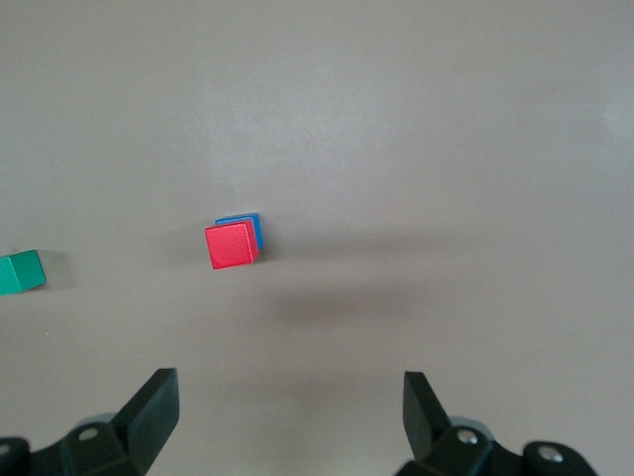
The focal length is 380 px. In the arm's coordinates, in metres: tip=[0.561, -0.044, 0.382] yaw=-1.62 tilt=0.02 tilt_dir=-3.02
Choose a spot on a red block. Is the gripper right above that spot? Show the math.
Red block: at (232, 243)
Where the gripper would land: (308, 246)
Error right in the image ≈ -0.087 m
Error up in the image ≈ 0.020 m
Image right, in the arm's axes = (cos(yaw), sin(yaw)) = (cos(-1.62), sin(-1.62)) = (-0.049, -0.999)
Image up, in the arm's axes = (-sin(yaw), cos(yaw)) = (0.999, -0.049)
Move = error right × image right + error up × image up = -0.087 × (-0.049, -0.999) + 0.020 × (0.999, -0.049) = (0.024, 0.086) m
Goal = tip + move = (0.561, -0.044) + (0.024, 0.086) = (0.585, 0.042) m
Length of the move = √(0.024² + 0.086²) = 0.089 m
Lined up (within 0.02 m)? 0.089 ≥ 0.02, so no
